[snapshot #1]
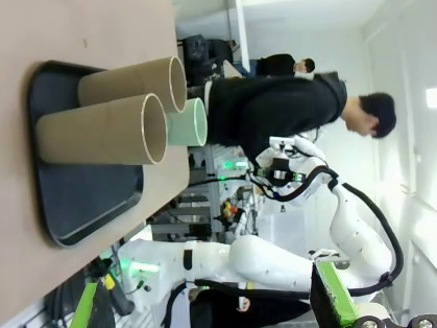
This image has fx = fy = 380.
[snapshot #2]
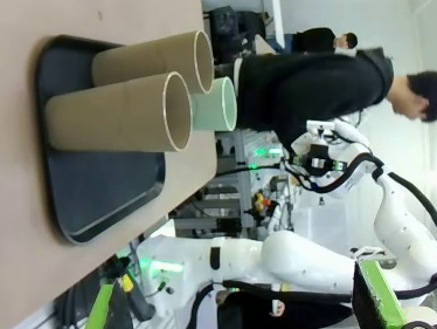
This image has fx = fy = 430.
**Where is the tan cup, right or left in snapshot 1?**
left

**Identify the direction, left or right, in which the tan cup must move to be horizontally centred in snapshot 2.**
right

